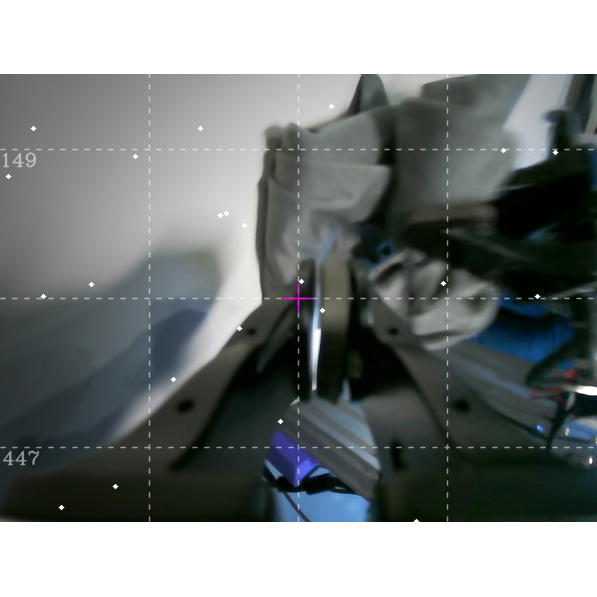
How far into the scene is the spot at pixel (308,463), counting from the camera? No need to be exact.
Roughly 422 mm
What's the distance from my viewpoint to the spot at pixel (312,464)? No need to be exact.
Roughly 425 mm
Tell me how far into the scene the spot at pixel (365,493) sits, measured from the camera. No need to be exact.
Roughly 364 mm
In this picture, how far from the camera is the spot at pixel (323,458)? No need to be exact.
Roughly 402 mm
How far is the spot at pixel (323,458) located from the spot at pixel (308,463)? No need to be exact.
Roughly 31 mm
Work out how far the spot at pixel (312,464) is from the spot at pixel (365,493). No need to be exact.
Roughly 83 mm
